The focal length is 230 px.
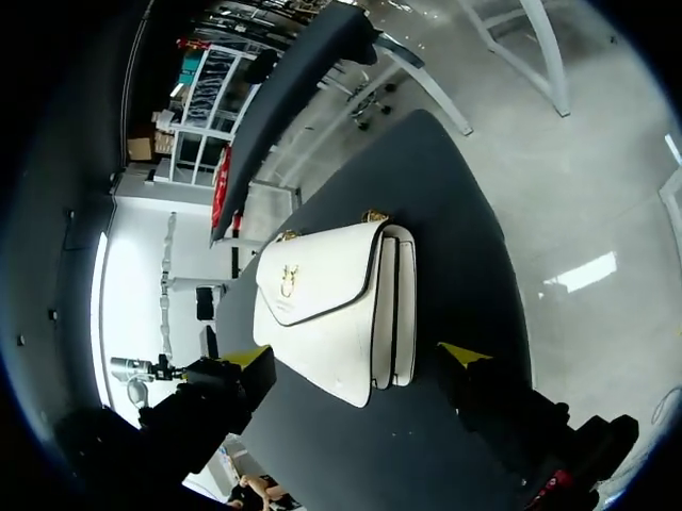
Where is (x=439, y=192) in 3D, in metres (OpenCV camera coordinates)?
(0.069, -0.059, 0.167)

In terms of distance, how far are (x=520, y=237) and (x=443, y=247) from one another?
78.4 centimetres

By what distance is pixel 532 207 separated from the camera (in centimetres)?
65.0

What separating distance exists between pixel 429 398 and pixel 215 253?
3.85 meters

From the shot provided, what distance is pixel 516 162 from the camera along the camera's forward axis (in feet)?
2.24

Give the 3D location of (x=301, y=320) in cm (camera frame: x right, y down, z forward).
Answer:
(-4.3, 4.6, 17.6)

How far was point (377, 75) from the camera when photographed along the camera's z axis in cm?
130.2

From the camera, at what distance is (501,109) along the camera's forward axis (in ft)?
2.26

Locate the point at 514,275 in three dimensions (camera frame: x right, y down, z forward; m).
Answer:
(0.108, 0.007, 0.124)

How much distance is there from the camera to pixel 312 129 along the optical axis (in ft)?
6.62

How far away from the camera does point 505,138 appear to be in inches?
27.68

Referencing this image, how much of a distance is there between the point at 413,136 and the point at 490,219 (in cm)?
11.2

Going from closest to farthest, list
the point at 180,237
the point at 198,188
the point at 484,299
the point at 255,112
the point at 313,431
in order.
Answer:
the point at 484,299
the point at 313,431
the point at 255,112
the point at 180,237
the point at 198,188

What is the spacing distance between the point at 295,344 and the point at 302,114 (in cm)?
293.4

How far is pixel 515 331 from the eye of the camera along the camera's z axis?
11.6cm

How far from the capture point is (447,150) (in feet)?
0.53

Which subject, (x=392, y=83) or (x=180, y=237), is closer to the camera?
(x=392, y=83)

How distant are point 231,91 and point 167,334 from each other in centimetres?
320.1

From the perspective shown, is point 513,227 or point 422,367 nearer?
point 422,367

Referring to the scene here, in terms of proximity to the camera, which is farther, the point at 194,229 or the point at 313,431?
the point at 194,229

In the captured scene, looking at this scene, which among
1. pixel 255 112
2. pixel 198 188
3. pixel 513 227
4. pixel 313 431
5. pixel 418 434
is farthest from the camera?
pixel 198 188

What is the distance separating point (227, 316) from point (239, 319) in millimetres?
206

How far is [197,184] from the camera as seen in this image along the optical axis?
3.06 metres
